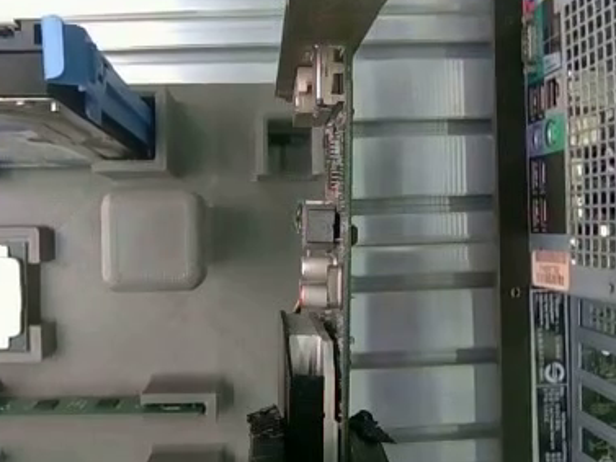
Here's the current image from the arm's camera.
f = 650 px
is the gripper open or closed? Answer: closed on a circuit board
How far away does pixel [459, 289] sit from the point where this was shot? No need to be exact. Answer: 13 in
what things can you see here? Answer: a grey tray with slots, a circuit board seen edge-on, a part with a blue bracket, a green stick-like board, and a computer case with ports.
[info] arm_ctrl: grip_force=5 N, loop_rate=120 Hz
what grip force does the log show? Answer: the log shows a grip force of 5 N.
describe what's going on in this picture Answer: it's a view of computer parts in a grey holder, with a circuit board standing edge-on in the middle and the back of a computer case on the right.
